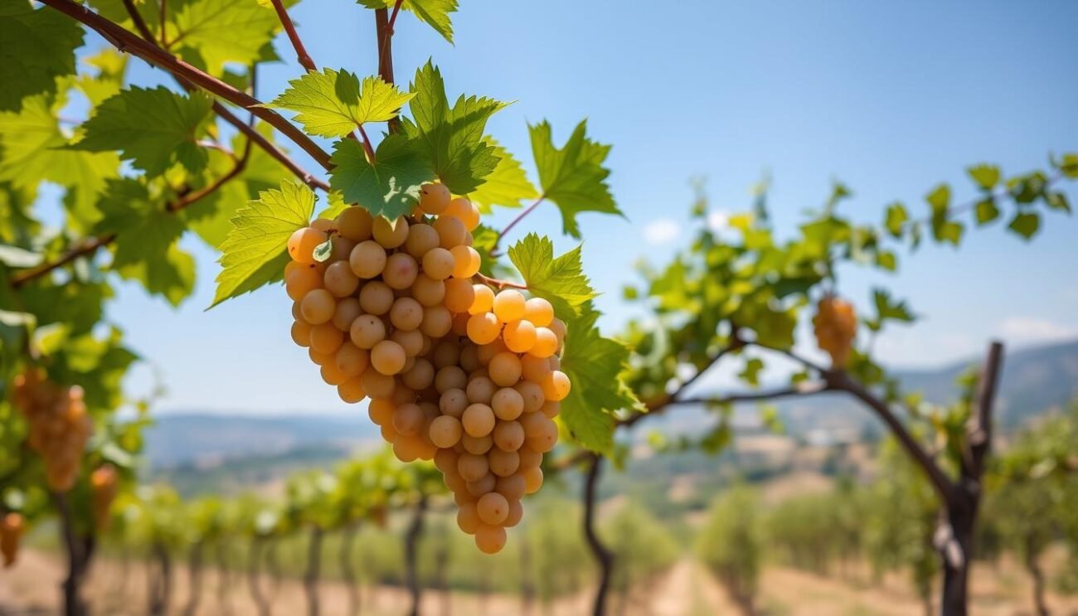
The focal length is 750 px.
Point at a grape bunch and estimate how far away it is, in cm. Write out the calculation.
Pixel: (434, 351)
Edge pixels: (340, 215), (534, 490)
Size in pixels = sqrt((534 - 340)**2 + (490 - 215)**2) = 337 px
Real size ~ 16.0 cm
Distance from the camera = focal length * real size / size in pixels = 750 * 16.0 / 337 = 35.6 cm
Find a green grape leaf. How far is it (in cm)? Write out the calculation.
Pixel: (594, 382)
Edge pixels: (589, 303), (599, 451)
Size in pixels = sqrt((599 - 589)**2 + (451 - 303)**2) = 148 px
Real size ~ 9.0 cm
Distance from the camera = focal length * real size / size in pixels = 750 * 9.0 / 148 = 45.6 cm
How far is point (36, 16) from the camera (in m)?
0.476
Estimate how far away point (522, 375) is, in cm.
37.4
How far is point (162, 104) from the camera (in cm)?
46.5
